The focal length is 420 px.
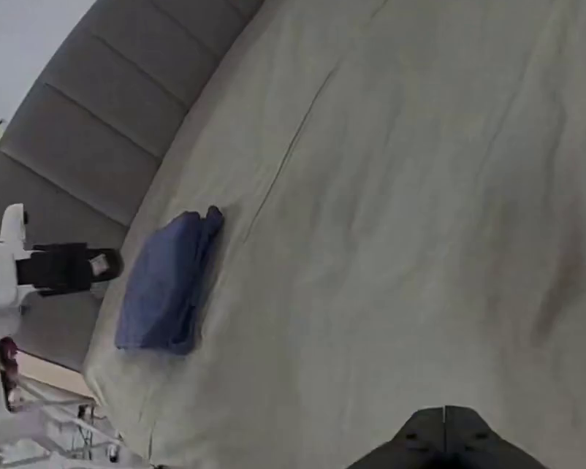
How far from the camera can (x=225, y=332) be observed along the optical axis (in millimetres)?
437

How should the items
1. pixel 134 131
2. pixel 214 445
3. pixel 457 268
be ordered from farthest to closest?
1. pixel 134 131
2. pixel 214 445
3. pixel 457 268

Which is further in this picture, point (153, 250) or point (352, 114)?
point (153, 250)

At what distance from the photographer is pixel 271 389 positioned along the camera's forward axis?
1.146 ft

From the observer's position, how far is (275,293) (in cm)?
39.7

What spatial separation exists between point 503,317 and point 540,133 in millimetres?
139

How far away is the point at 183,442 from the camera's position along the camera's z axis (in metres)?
0.425

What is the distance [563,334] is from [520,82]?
0.211 metres

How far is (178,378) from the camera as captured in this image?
0.479 metres

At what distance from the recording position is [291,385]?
333mm

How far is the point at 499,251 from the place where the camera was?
9.48 inches

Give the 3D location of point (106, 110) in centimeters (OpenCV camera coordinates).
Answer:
(-43.1, -26.3, 86.9)

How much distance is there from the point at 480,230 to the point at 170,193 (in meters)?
0.635

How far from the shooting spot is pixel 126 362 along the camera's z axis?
2.056 ft

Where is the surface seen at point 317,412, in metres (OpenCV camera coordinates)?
(0.012, 0.134, 0.300)

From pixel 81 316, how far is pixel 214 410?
22.13 inches

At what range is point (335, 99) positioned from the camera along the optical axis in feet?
1.561

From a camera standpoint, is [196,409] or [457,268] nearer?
[457,268]

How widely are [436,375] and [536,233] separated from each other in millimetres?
112

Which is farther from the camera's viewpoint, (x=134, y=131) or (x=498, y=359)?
(x=134, y=131)

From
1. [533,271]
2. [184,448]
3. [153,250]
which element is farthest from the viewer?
[153,250]

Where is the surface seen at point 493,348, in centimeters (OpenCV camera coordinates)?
(11.5, 6.9, 21.8)

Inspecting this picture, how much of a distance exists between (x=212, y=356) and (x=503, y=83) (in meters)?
0.391
